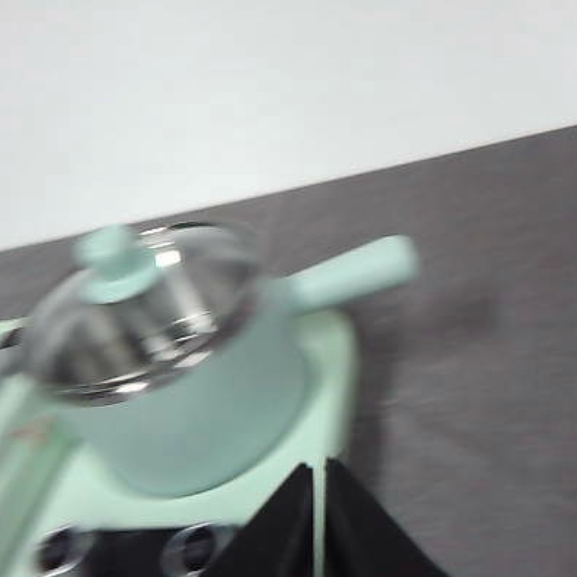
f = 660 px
1. how wide the side handle at (380, 265) is?
1) 132 mm 2) 27 mm 3) 60 mm
2) 27 mm
2. Measure longest side of the side handle at (380, 265).
1) 129 mm 2) 77 mm
2) 77 mm
3. How much distance lies between the lid at (154, 298) and the side handle at (380, 265), point to point?
1) 132 mm 2) 24 mm 3) 74 mm 4) 42 mm
1) 132 mm
